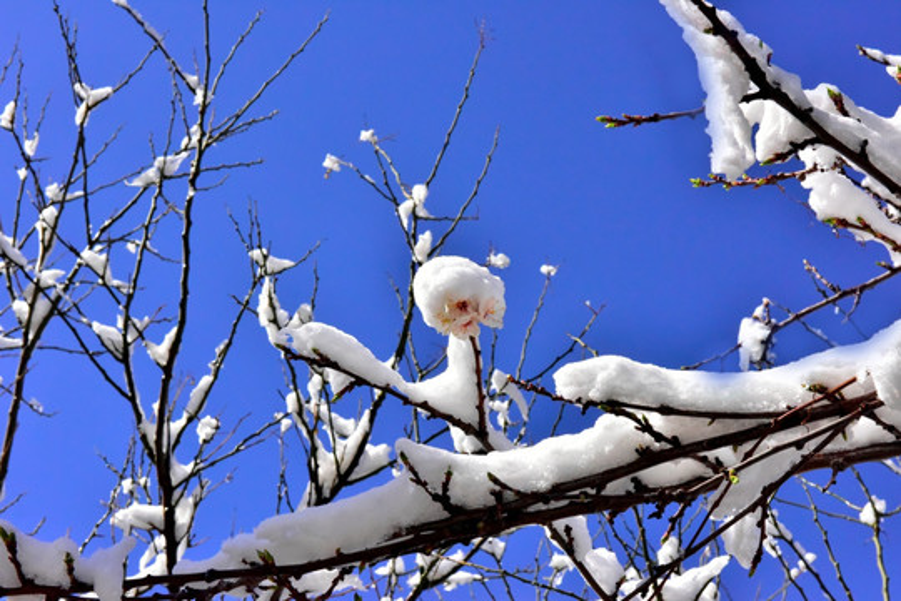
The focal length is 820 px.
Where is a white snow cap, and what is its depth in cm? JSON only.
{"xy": [459, 296], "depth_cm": 49.3}
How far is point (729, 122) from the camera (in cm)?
44.2
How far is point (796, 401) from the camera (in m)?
0.453
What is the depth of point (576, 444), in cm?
46.6
